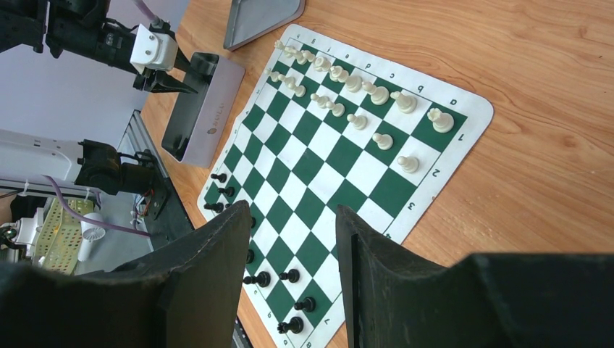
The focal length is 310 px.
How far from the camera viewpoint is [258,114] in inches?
18.70

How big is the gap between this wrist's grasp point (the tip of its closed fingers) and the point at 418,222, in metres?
0.17

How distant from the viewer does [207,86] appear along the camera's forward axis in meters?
0.52

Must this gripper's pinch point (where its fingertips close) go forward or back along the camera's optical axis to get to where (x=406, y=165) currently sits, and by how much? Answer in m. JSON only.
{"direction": "forward", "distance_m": 0.133}

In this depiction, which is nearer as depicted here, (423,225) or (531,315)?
(531,315)

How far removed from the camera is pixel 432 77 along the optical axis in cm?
29.8

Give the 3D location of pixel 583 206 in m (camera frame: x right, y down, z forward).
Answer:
(0.189, 0.023, 0.208)

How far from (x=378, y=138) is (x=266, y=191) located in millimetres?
182

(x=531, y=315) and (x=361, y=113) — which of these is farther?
(x=361, y=113)

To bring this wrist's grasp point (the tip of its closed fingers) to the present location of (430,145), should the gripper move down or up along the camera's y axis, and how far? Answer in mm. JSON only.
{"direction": "up", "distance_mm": 43}

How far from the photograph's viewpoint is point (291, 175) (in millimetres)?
400

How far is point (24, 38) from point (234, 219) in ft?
1.50

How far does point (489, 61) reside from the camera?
26.6 cm

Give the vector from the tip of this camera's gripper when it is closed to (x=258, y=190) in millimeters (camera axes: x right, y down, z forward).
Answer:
(-58, 7, 289)

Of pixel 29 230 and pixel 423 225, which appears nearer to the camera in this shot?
pixel 423 225

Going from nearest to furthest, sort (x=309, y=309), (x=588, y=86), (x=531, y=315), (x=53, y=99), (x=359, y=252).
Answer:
(x=531, y=315) < (x=359, y=252) < (x=588, y=86) < (x=309, y=309) < (x=53, y=99)

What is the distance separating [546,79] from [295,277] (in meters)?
0.30

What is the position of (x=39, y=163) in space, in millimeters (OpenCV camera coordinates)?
(-454, -15, 527)

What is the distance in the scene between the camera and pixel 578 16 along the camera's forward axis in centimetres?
23.0

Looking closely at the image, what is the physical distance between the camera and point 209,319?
8.8cm

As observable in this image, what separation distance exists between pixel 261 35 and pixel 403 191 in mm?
363

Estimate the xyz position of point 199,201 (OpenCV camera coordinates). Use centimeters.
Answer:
(-18.2, 5.0, 54.2)

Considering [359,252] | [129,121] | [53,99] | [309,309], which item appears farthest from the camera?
[129,121]

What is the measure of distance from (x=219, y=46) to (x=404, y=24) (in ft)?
1.33

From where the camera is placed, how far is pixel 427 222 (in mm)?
274

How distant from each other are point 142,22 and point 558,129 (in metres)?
0.86

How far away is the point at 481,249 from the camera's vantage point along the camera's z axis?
24.3cm
